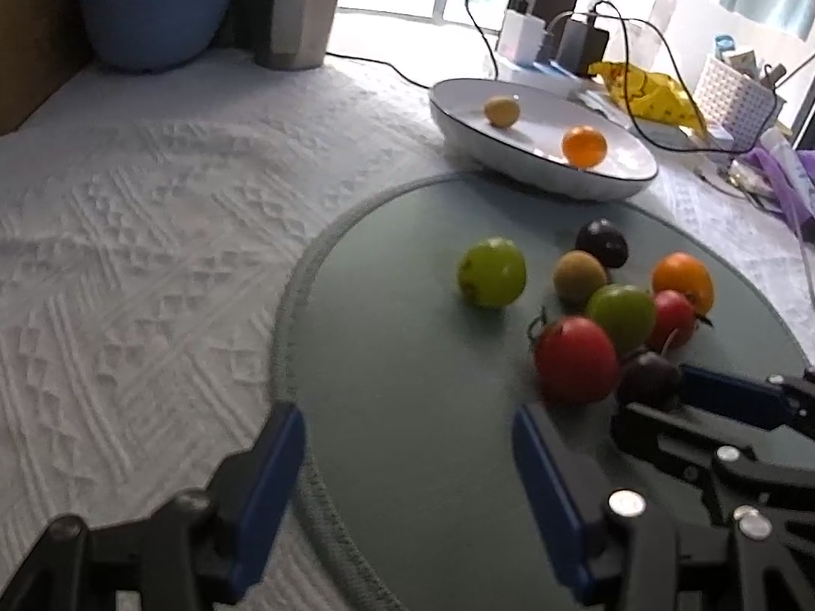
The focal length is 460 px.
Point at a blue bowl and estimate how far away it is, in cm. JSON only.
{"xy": [147, 22], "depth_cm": 27.6}
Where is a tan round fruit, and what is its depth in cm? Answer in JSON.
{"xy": [579, 274], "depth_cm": 19.3}
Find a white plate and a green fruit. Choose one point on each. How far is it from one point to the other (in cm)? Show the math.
White plate: at (538, 129), depth ~ 35.0 cm
Green fruit: at (492, 274), depth ~ 17.9 cm
Gap in the image plane ~ 15.2 cm
Depth gap = 35.0 - 17.9 = 17.1 cm
Total distance = sqrt(gap in the image plane**2 + depth gap**2) = sqrt(15.2**2 + 17.1**2) = 22.9 cm
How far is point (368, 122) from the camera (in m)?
0.314
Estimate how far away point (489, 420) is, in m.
0.154
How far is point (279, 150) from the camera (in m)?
0.259
